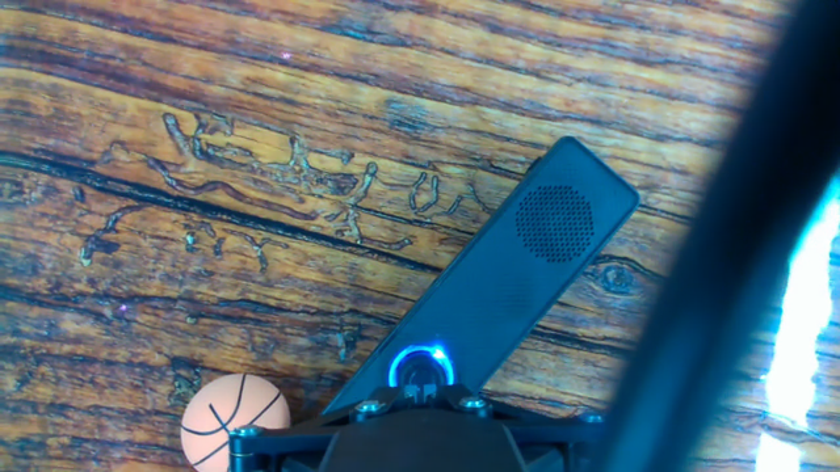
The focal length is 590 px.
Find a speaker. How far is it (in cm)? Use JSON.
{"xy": [572, 202], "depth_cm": 33.2}
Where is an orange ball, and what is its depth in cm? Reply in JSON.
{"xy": [240, 400], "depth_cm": 32.9}
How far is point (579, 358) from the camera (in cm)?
39.3
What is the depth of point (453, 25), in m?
0.381
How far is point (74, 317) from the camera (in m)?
0.370
